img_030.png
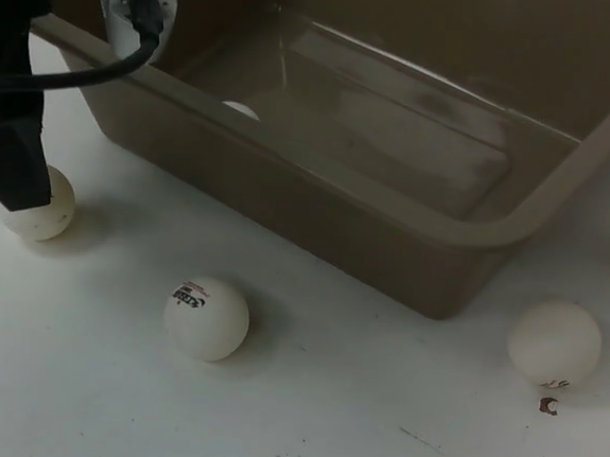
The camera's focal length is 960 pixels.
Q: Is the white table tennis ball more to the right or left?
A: left
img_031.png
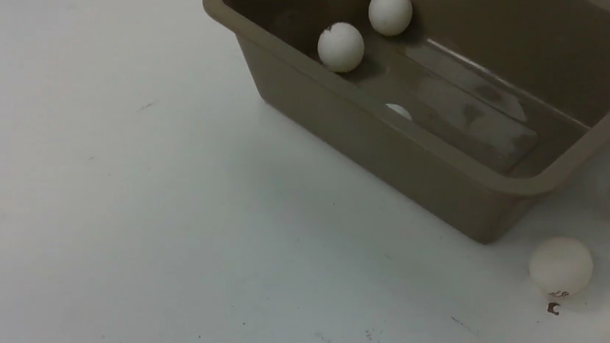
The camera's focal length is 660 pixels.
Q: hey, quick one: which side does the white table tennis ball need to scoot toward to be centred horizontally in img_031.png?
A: left
